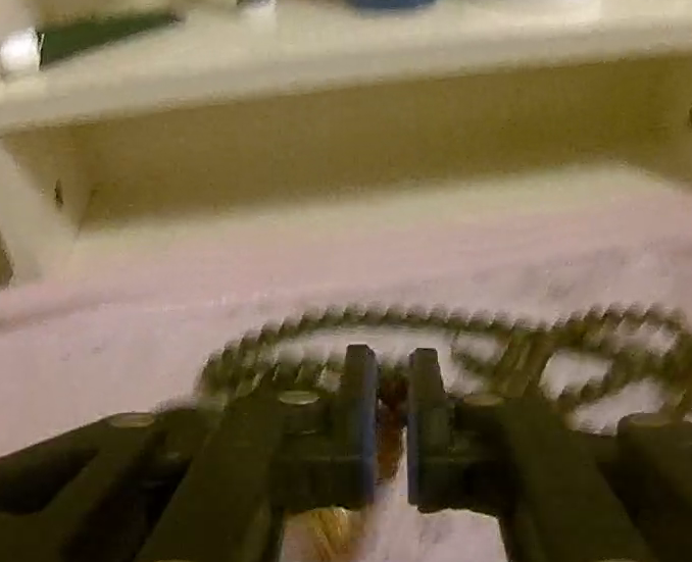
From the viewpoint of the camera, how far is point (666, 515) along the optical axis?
76 millimetres

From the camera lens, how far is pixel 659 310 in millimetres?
251

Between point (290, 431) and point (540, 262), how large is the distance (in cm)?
22.0

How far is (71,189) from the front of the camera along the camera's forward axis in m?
0.351

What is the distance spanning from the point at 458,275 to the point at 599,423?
90mm

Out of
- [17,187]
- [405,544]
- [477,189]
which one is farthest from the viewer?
[477,189]

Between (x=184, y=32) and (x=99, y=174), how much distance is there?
117mm

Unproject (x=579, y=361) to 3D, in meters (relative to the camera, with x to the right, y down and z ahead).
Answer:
(0.080, 0.029, 0.254)

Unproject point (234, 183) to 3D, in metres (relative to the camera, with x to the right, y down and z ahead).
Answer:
(-0.056, -0.049, 0.380)

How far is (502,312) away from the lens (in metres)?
0.278

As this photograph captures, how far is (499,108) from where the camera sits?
37.5 centimetres

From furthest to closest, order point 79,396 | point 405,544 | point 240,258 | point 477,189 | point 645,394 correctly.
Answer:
point 477,189, point 240,258, point 79,396, point 645,394, point 405,544

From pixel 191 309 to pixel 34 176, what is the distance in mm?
92

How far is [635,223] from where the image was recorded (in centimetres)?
31.4

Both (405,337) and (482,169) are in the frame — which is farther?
(482,169)

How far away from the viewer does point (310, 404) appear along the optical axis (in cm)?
10.5

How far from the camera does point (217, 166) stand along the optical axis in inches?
15.03

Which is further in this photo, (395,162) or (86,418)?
(395,162)

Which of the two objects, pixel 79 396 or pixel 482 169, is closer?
pixel 79 396

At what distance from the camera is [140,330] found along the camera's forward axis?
0.285 metres

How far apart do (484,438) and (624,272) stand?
0.693ft

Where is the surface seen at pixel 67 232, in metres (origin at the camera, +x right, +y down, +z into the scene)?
(-0.130, -0.020, 0.340)

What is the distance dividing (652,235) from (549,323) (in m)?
0.074
